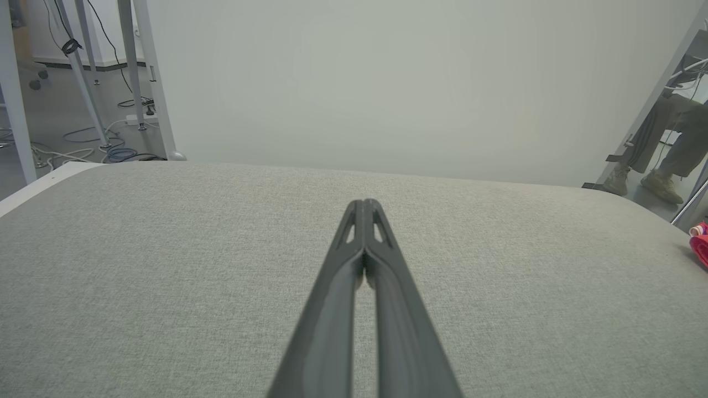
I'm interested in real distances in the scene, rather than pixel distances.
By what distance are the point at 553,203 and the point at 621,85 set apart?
428 millimetres

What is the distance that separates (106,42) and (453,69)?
2.818 meters

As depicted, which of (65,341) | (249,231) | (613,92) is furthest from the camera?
(613,92)

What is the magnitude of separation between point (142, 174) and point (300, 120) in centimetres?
35.2

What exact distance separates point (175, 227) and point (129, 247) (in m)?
0.046

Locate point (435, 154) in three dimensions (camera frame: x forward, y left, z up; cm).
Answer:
(70.9, -21.6, 9.2)

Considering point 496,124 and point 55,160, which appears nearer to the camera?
point 496,124

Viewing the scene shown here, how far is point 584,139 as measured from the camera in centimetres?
69.3

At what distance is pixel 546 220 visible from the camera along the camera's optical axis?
0.403 meters

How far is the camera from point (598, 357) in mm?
227

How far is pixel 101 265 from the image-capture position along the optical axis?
9.74 inches

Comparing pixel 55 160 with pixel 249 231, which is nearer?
pixel 249 231

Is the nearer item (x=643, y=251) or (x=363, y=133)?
(x=643, y=251)

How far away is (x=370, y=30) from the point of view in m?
0.559

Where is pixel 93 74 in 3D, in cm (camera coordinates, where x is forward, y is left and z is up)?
(207.5, 210.2, 92.4)

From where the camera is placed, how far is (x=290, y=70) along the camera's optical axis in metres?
0.601

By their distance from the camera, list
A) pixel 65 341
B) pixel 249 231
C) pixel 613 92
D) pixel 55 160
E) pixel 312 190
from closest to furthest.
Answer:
pixel 65 341
pixel 249 231
pixel 312 190
pixel 613 92
pixel 55 160

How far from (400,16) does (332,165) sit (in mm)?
370

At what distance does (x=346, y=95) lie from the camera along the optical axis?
630 millimetres

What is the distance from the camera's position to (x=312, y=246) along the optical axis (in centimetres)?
29.8

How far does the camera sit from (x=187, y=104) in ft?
2.109

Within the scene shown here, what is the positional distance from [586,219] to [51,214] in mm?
753

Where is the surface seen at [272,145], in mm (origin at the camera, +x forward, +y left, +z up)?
(694, 207, 113)
